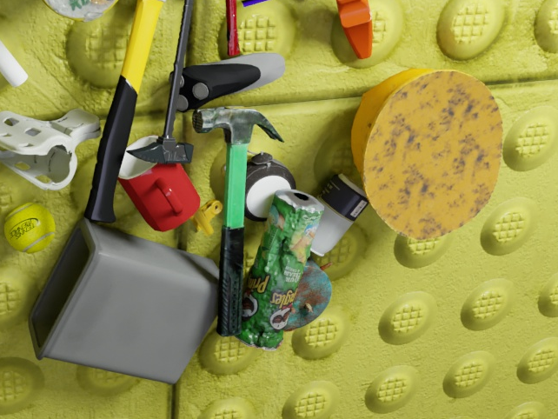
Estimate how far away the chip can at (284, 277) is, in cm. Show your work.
Opposite edges: (301, 191), (253, 346)
Actual size parallel to the image plane ≈ 22.6 cm
Apparent size = √((301 - 253)² + (346 - 191)²) = 162 px
Focal length ≈ 800 px
Depth = focal length × actual size / apparent size = 800 × 22.6 / 162 = 111.6 cm
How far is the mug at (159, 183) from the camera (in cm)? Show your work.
Opposite edges: (131, 144), (183, 223)
Actual size parallel to the image plane ≈ 12.3 cm
Apparent size = √((183 - 131)² + (223 - 144)²) = 95 px
Depth = focal length × actual size / apparent size = 800 × 12.3 / 95 = 103.6 cm
